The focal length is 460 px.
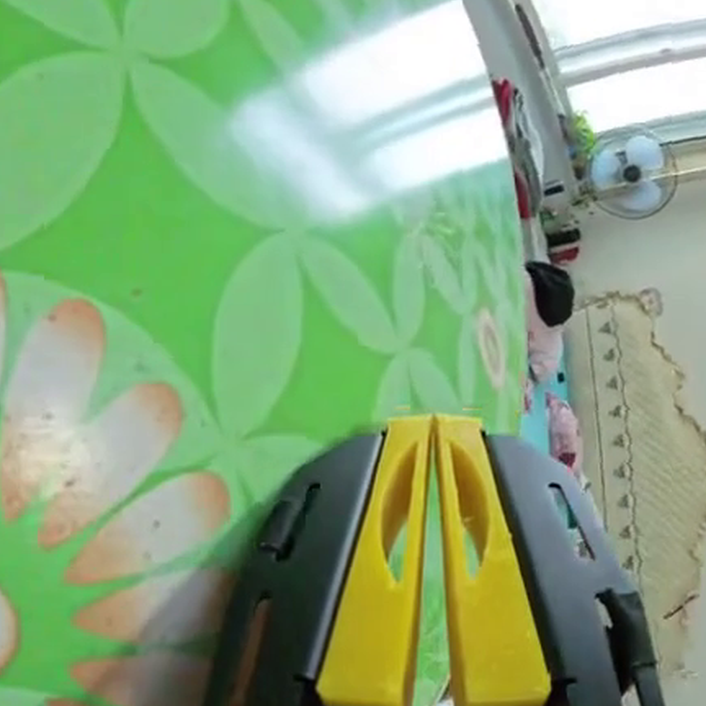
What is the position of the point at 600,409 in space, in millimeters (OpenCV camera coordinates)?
(1580, 329, 2656)

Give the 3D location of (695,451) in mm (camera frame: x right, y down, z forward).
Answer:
(2081, 546, 2260)

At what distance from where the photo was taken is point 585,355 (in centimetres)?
287.0

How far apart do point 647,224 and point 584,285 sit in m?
0.74

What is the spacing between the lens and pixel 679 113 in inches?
112.22

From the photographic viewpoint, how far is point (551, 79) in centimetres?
267.3

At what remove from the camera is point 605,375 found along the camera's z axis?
2739 millimetres

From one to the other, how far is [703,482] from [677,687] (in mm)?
1305

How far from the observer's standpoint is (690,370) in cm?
252.9

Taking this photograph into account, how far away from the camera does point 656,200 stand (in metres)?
2.36

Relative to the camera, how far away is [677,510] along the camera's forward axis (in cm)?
216.7

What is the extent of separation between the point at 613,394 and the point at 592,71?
2.28 meters

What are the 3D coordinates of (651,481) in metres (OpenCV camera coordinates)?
(1.786, 0.731, 2.310)

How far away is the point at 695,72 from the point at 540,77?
133.4cm

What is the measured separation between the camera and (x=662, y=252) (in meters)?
2.96

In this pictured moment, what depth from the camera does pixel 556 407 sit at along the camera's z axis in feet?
7.23

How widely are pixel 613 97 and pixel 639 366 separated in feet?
6.81

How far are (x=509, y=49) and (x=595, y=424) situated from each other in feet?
7.88
